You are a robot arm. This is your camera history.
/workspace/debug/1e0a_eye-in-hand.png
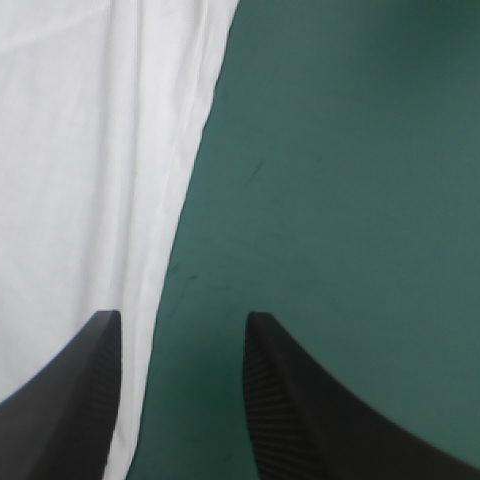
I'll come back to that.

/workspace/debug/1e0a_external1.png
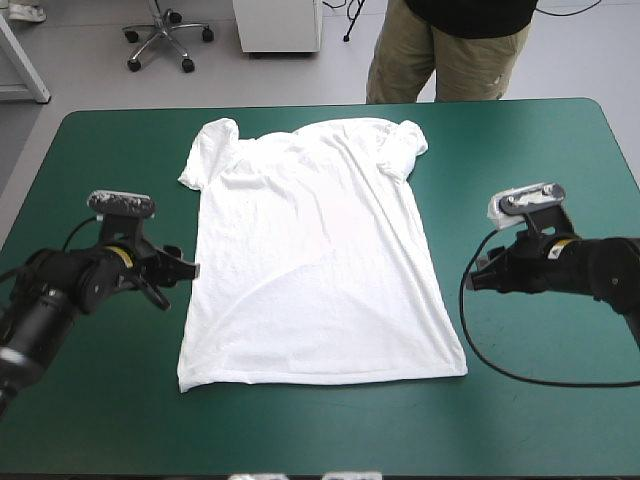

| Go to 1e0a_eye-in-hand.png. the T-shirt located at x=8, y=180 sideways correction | 0.11 m to the left. |
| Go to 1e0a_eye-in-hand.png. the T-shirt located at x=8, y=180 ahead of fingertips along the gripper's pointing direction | 0.20 m. |
